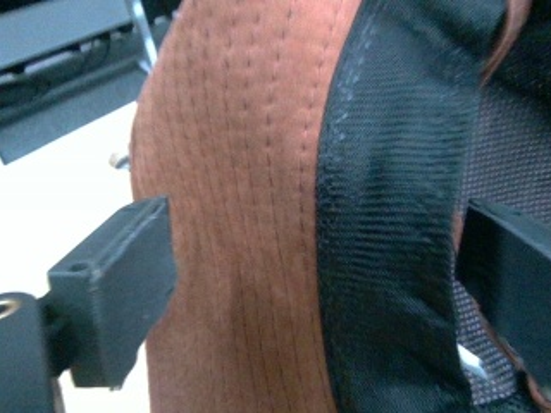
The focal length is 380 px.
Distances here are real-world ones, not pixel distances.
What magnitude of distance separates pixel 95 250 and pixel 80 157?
0.36m

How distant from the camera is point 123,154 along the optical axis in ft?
1.26

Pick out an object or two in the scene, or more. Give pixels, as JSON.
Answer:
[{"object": "brown brim", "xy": [243, 172]}, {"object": "black band", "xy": [390, 214]}]

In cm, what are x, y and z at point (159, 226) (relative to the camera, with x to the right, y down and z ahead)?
(-2.8, 0.5, 9.2)

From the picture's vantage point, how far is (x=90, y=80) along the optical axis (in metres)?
1.74

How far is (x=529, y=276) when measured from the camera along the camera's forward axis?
74mm

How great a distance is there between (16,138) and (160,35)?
0.92 m

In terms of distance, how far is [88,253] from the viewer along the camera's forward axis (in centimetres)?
7.2

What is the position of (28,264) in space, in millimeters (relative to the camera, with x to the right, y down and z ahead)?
(-198, 46, 301)

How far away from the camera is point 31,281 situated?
0.29 metres

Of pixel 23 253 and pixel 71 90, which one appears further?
pixel 71 90

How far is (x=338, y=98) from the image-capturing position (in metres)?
0.10

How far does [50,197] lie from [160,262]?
317mm

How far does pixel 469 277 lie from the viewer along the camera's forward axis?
9.4cm

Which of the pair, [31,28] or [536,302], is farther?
[31,28]

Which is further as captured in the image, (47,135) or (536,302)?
(47,135)

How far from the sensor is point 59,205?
34.3cm
